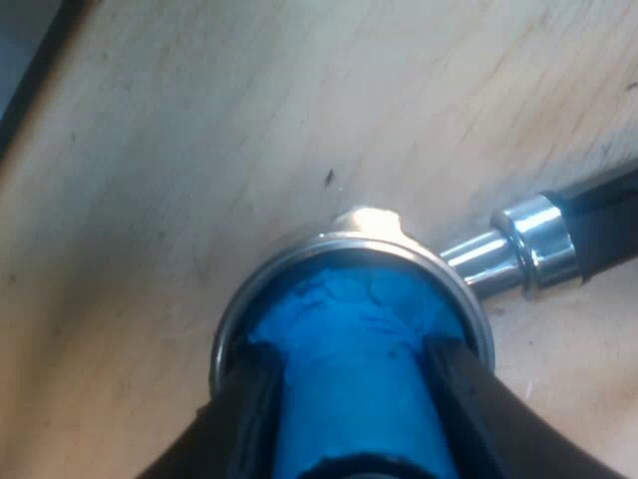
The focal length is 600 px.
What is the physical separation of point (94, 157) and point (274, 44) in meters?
0.055

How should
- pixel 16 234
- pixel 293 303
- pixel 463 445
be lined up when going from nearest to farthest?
1. pixel 463 445
2. pixel 293 303
3. pixel 16 234

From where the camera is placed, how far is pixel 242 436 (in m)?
0.085

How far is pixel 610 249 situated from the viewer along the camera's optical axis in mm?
141

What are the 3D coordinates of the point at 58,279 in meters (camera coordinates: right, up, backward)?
(-0.069, -0.006, -0.155)

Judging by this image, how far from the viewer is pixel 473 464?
0.270 ft

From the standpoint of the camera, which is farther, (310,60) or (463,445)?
(310,60)

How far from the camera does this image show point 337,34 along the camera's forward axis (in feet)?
0.532

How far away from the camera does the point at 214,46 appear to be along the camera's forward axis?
16.0cm

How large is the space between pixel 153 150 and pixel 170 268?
0.103 ft

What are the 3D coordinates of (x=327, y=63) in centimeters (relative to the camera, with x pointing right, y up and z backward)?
(0.0, 5.1, -16.2)

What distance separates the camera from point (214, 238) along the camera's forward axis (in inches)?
6.25

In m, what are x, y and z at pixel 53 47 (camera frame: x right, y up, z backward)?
(-0.070, 0.053, -0.155)

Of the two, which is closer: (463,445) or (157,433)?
(463,445)

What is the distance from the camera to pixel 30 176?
156mm

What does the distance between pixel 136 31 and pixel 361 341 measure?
4.23 inches

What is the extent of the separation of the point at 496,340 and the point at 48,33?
14.0cm

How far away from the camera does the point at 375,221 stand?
13.9 cm

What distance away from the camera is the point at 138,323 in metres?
0.157

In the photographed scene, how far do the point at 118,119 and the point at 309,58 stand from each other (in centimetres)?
5.2

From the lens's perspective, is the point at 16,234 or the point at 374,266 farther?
the point at 16,234

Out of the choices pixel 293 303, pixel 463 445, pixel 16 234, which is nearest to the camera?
pixel 463 445

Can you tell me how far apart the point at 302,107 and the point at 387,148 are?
0.99 inches
